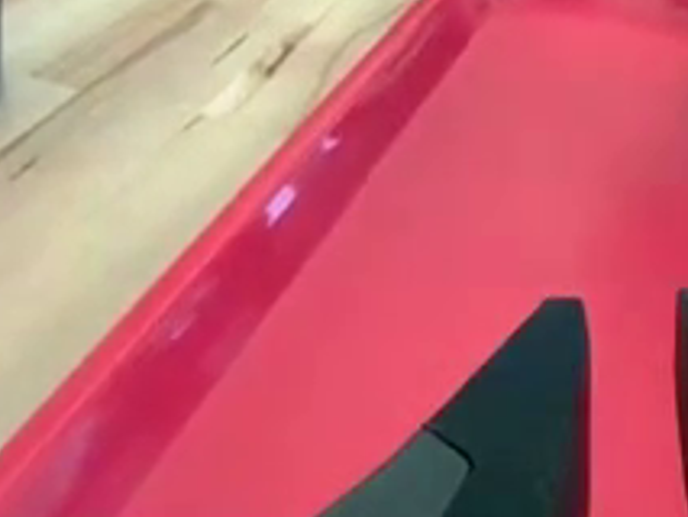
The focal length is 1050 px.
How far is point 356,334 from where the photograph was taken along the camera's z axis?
314mm

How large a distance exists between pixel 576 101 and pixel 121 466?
250 mm

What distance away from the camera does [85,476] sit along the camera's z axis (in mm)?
265

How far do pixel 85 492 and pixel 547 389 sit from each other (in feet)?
0.661

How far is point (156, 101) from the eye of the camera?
41.0 cm

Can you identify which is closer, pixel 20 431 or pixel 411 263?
pixel 20 431

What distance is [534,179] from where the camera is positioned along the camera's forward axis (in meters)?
0.384

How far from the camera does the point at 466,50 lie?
0.460m

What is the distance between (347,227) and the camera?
354mm

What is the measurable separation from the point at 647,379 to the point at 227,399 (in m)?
0.120

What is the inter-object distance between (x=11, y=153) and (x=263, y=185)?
0.097 meters

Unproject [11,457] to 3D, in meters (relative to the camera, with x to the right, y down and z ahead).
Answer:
(-0.071, 0.043, 0.250)

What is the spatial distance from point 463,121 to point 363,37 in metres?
0.079

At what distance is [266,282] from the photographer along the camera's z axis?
322 millimetres

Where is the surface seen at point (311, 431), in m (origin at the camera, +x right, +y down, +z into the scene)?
(-0.007, 0.044, 0.284)

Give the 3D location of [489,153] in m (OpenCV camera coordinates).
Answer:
(0.056, -0.040, 0.396)

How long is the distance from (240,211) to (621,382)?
124 mm

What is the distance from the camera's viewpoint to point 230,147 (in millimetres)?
389

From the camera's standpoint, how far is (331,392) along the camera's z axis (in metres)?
0.295
